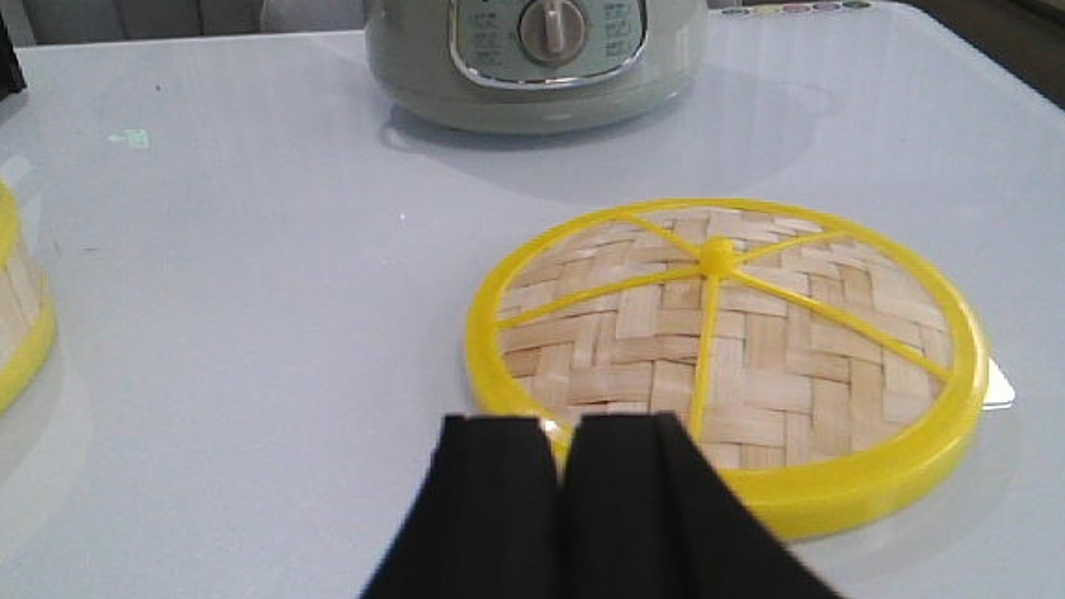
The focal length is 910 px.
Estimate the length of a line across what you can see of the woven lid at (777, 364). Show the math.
Actual span ≈ 21.5 cm
Edges: (503, 263), (969, 435)
Span in the image = √((969 - 503)² + (435 - 263)²) = 497 px
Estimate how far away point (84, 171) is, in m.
0.601
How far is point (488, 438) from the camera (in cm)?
10.6
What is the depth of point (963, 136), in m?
0.600
